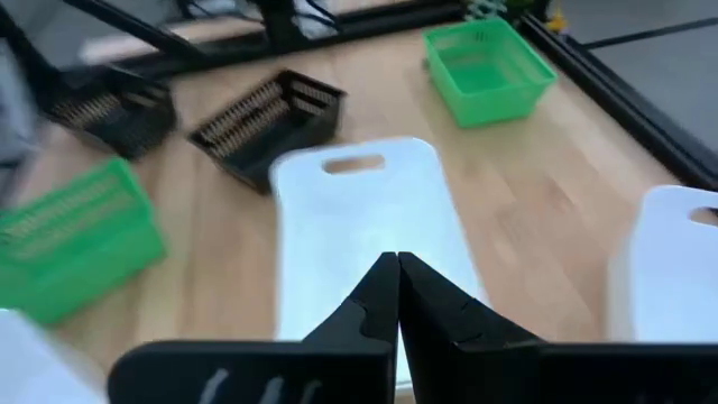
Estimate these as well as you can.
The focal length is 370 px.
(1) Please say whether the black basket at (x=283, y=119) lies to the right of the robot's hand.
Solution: No
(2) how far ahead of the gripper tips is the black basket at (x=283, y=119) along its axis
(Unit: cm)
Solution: 37.8
